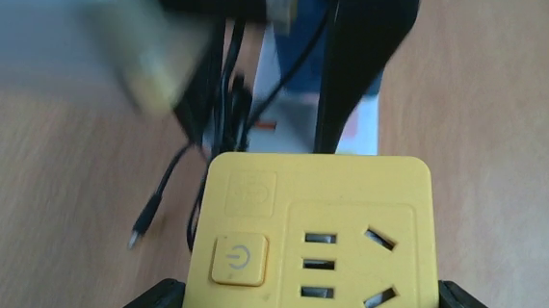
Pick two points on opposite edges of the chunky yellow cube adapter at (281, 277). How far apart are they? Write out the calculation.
True size ~ 5.7 cm
Edges: (189, 275), (436, 281)
Size in pixels = sqrt((436 - 189)**2 + (281 - 275)**2) = 247 px
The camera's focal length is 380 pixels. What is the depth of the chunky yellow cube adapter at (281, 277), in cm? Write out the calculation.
Distance = focal length * true size / size in pixels = 380 * 5.7 / 247 = 8.8 cm
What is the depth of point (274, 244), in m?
0.090
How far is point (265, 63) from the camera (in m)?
0.243
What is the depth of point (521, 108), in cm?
24.7
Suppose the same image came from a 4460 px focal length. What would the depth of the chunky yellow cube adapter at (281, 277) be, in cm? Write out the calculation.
Distance = focal length * true size / size in pixels = 4460 * 5.7 / 247 = 102.9 cm
